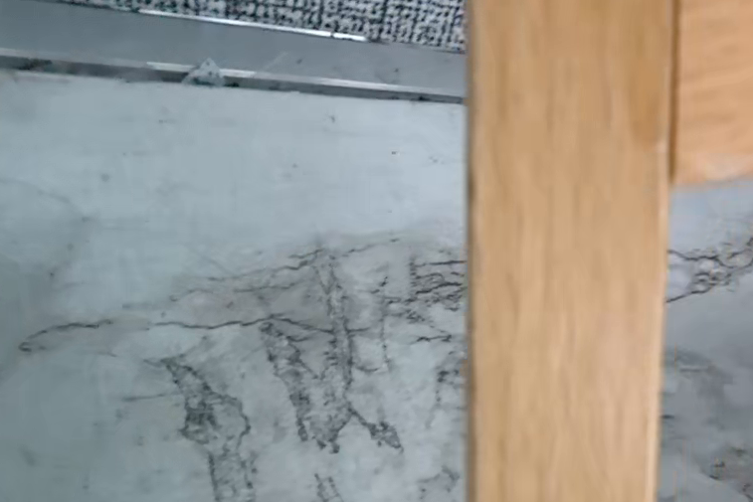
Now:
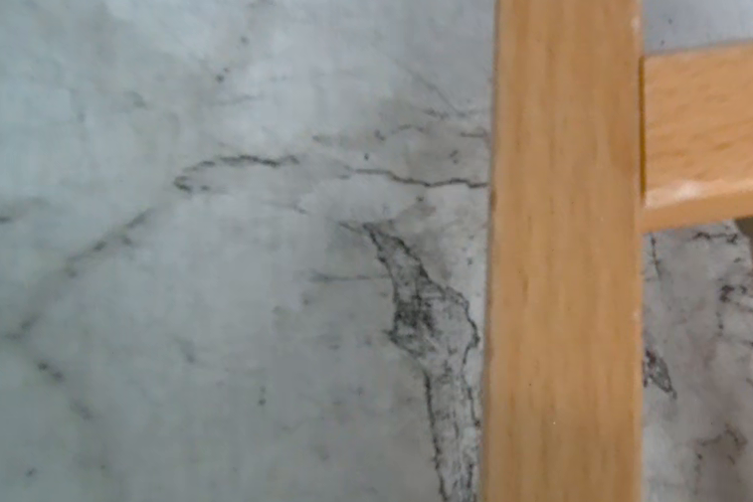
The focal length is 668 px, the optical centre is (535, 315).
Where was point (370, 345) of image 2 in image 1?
[167, 440]
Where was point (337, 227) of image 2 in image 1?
[142, 363]
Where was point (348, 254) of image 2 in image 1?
[150, 381]
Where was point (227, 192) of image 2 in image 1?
[58, 349]
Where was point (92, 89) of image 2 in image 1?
out of view
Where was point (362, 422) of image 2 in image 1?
[161, 492]
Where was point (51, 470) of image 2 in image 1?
out of view
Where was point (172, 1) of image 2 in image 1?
[17, 226]
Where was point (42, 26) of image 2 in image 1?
out of view
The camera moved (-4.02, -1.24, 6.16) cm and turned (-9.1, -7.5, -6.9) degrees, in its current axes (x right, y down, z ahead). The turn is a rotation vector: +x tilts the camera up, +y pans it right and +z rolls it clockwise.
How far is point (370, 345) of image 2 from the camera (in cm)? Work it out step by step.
In image 1: (167, 440)
Lens distortion: small
Corrected for the turn = (167, 440) rotated by (9.1, 7.5, 6.9) degrees = (272, 292)
Parallax in x = 272 - 370 = -98 px
Pixels from centre = 272 - 535 = -263 px
Depth = (focal length × move right - pixels from centre × move ahead) / parallax = (668 × (-4.02) - (-263) × 6.16) / (-98) = (-2685.36 - (-1620.08)) / (-98) = -1065.28 / (-98) = 10.9 cm
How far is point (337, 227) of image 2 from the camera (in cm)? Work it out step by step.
In image 1: (142, 363)
Lens distortion: small
Corrected for the turn = (142, 363) rotated by (9.1, 7.5, 6.9) degrees = (253, 217)
Parallax in x = 253 - 337 = -84 px
Pixels from centre = 253 - 535 = -282 px
Depth = (focal length × move right - pixels from centre × move ahead) / parallax = (668 × (-4.02) - (-282) × 6.16) / (-84) = (-2685.36 - (-1737.12)) / (-84) = -948.24 / (-84) = 11.3 cm
